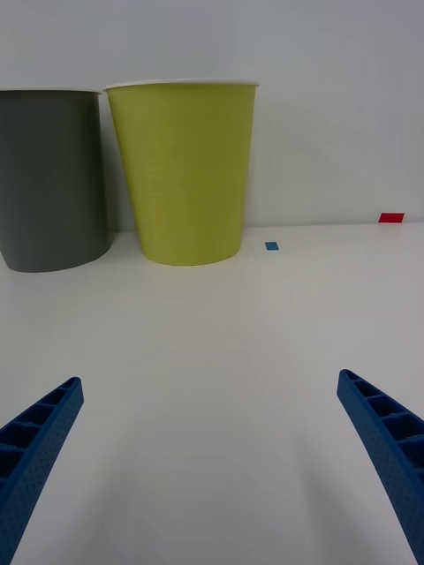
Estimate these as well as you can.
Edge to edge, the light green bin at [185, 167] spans 17.2 cm.
